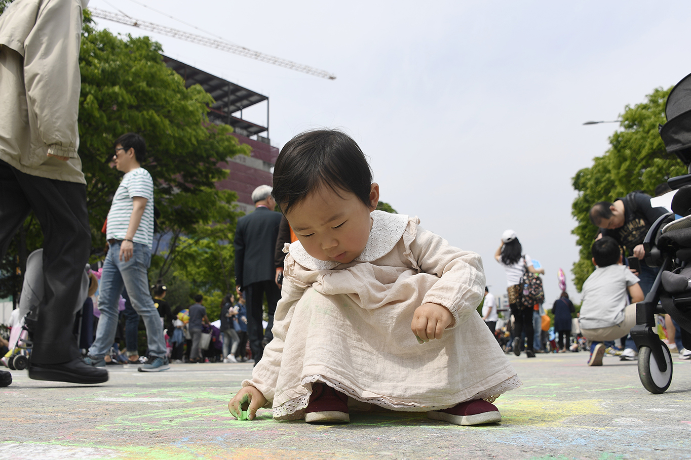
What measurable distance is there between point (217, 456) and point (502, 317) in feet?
88.0

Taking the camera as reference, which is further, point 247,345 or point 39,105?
point 247,345

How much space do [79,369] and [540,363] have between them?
614 cm

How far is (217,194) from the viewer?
55.8 feet

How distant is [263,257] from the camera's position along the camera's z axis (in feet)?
20.1

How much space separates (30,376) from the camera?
3290mm

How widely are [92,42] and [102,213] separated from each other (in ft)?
14.2

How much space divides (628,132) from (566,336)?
38.5 feet

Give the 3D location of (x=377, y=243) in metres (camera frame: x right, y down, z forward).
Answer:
(0.11, 0.05, 2.08)

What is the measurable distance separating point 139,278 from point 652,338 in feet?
13.7

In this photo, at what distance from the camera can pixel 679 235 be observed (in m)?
2.83

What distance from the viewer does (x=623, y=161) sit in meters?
24.7

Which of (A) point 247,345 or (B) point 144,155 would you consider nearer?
(B) point 144,155

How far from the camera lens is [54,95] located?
3313mm

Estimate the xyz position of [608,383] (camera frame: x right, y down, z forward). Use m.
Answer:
(1.61, 0.94, 3.52)

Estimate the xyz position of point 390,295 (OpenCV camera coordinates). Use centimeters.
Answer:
(15, 22, 191)

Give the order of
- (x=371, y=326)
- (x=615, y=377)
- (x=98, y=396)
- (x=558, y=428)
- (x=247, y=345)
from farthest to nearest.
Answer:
(x=247, y=345), (x=615, y=377), (x=98, y=396), (x=371, y=326), (x=558, y=428)

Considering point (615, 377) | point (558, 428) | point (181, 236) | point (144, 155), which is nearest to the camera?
point (558, 428)

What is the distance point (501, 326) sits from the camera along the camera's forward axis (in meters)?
37.6

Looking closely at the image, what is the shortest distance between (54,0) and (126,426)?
285 cm

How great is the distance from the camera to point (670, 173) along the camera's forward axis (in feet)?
69.9

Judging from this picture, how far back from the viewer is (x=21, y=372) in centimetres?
587

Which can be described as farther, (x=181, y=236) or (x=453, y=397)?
(x=181, y=236)
